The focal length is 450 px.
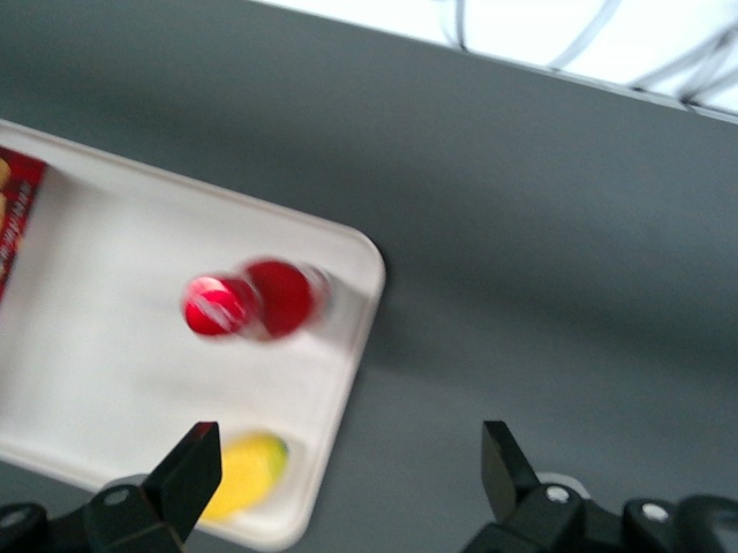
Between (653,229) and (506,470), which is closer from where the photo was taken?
(506,470)

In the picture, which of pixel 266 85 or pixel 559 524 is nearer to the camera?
pixel 559 524

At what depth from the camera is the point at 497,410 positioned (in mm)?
361

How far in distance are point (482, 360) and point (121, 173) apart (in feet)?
1.121

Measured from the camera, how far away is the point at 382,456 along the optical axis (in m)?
0.363

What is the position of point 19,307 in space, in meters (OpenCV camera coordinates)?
(-0.305, 0.026, 0.377)

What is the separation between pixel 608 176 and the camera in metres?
0.361

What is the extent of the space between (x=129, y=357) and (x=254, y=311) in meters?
0.237

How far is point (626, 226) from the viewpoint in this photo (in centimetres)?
36.0

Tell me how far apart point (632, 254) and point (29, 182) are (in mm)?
503

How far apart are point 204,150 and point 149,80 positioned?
0.079 meters

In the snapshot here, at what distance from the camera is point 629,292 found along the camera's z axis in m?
0.359

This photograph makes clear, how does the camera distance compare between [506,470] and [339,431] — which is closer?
[506,470]

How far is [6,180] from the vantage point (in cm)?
34.8

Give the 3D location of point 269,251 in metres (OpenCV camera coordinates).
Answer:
(-0.087, -0.021, 0.370)

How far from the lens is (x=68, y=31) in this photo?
0.379 metres

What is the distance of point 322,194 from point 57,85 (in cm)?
25.0

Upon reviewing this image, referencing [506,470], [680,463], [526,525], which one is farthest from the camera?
[680,463]

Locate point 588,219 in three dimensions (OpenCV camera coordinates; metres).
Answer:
(0.175, -0.047, 0.361)

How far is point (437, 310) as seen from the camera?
0.364 m

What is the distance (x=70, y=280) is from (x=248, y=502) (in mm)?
239

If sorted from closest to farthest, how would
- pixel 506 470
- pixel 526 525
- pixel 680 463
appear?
pixel 526 525 → pixel 506 470 → pixel 680 463

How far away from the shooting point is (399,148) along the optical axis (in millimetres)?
367
